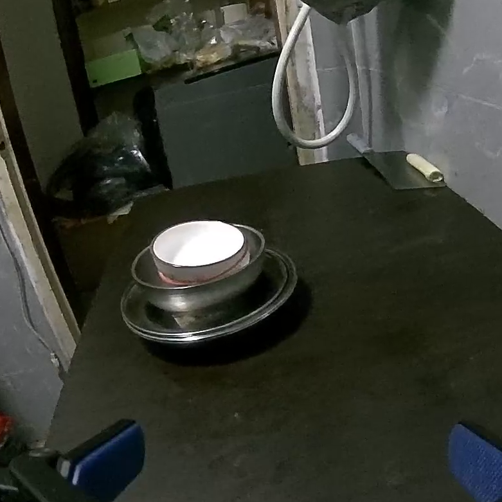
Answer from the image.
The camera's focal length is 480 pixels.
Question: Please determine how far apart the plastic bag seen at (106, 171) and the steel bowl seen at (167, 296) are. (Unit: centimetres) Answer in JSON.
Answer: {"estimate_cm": 171.7}

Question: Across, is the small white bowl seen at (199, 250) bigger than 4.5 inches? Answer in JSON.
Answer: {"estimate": false}

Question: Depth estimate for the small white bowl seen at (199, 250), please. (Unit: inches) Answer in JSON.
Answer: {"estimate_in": 16.7}

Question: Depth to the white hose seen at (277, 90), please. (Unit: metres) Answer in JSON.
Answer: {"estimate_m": 0.849}

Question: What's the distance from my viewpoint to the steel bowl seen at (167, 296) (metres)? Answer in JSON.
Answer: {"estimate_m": 0.407}

